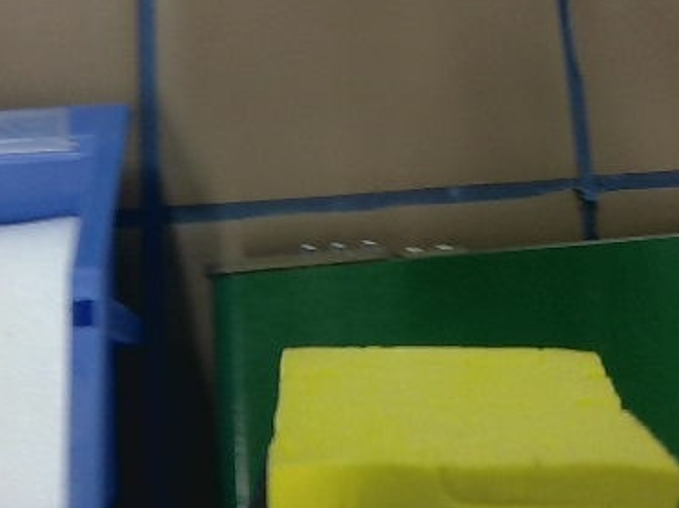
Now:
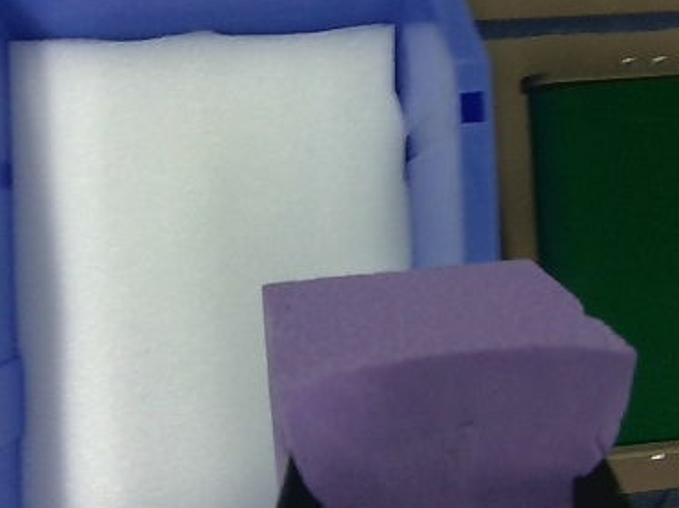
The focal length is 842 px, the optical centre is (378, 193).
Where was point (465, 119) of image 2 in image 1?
[76, 323]
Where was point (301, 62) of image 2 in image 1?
[7, 253]
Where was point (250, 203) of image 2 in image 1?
out of view
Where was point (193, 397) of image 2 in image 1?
out of view
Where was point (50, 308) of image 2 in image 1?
out of view
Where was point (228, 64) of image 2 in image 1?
out of view
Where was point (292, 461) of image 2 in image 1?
on the gripper
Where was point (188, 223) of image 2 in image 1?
out of view
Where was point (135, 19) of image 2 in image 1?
out of view
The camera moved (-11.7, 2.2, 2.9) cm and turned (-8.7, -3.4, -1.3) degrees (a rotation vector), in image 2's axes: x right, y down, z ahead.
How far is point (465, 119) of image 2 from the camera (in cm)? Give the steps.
In image 1: (76, 323)
Lens distortion: small
With the camera's turn undone = (76, 323) rotated by (8.7, 3.4, 1.3) degrees = (133, 187)
Disparity in x = 133 - 465 = -332 px
Pixels from centre = 133 - 378 = -245 px
Depth = (focal length * move right - pixels from centre * move ahead) / disparity = (842 * (-11.7) - (-245) * 2.9) / (-332) = (-9851.4 - (-710.5)) / (-332) = -9140.9 / (-332) = 27.5 cm
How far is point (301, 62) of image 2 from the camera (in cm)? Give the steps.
In image 1: (7, 253)
Lens distortion: small
With the camera's turn undone = (7, 253) rotated by (8.7, 3.4, 1.3) degrees = (65, 117)
Disparity in x = 65 - 301 = -236 px
Pixels from centre = 65 - 378 = -313 px
Depth = (focal length * move right - pixels from centre * move ahead) / disparity = (842 * (-11.7) - (-313) * 2.9) / (-236) = (-9851.4 - (-907.7)) / (-236) = -8943.7 / (-236) = 37.9 cm
